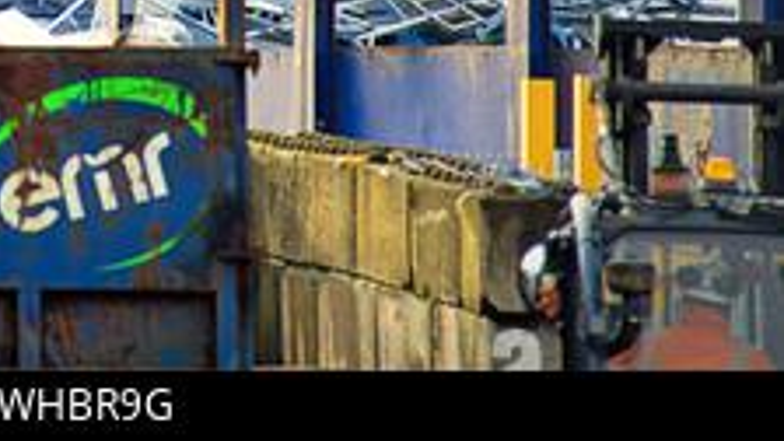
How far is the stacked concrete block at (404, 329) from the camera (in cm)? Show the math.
Opposite edges: (404, 291), (404, 370)
Real size ≈ 30.5 cm
Size in the image = 370 − 291 = 79 px
Focal length ≈ 5330 px
Distance = focal length × real size / size in the image = 5330 × 30.5 / 79 = 2057.8 cm
